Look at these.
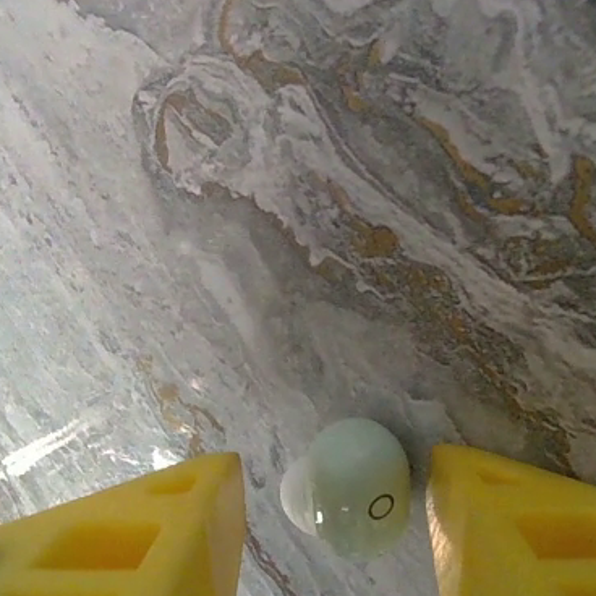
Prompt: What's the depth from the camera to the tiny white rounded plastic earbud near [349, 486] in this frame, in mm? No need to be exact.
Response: Approx. 89 mm.

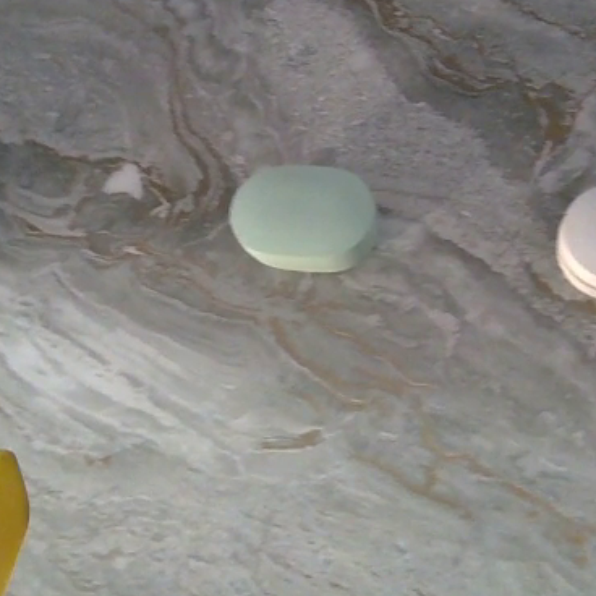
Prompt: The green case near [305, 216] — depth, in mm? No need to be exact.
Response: Approx. 251 mm.

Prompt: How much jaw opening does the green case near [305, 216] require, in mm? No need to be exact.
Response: Approx. 60 mm.

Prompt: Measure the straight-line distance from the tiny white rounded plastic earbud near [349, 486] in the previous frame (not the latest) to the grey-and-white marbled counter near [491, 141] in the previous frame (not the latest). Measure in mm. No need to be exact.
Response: Approx. 52 mm.

